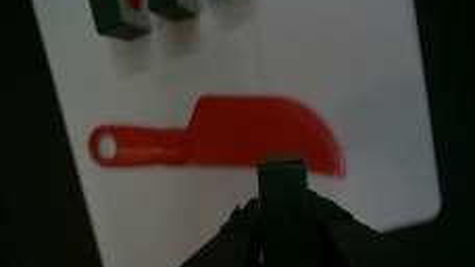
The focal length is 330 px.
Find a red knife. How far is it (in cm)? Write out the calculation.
Position in the image: (209, 134)
Opposite edges: (97, 127), (334, 137)
Size in the image = √((334 − 97)² + (137 − 127)²) = 237 px
True size ≈ 18.2 cm
Distance = focal length × true size ÷ size in the image = 330 × 18.2 ÷ 237 = 25.3 cm
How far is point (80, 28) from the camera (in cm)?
24.4
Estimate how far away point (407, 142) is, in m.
0.22
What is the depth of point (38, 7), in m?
0.25
